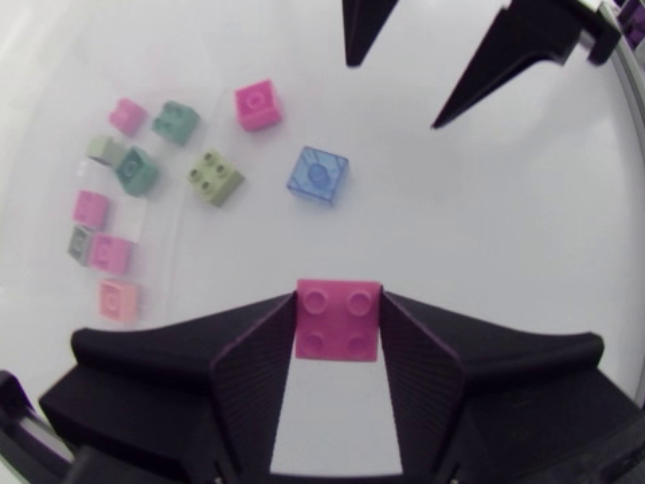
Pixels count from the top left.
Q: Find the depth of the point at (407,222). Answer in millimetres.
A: About 202 millimetres.
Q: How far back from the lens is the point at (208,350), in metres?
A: The depth is 0.052 metres.
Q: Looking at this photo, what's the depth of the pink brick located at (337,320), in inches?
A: Around 4.1 inches.
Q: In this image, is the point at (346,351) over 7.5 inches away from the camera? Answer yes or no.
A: No.
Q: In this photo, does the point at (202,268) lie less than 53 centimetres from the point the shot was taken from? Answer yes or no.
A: Yes.
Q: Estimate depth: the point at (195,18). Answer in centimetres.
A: About 27.0 centimetres from the camera.
